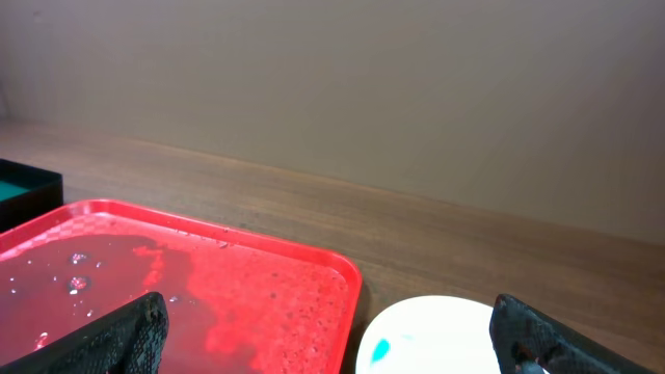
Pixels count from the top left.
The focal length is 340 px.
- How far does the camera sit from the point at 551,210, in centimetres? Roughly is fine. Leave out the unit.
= 57
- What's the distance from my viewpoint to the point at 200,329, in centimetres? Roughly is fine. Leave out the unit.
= 30
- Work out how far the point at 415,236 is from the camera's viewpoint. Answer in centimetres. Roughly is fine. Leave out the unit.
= 49
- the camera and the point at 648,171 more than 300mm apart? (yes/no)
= yes
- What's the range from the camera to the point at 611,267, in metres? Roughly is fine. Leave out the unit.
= 0.47
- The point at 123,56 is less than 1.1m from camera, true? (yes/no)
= yes
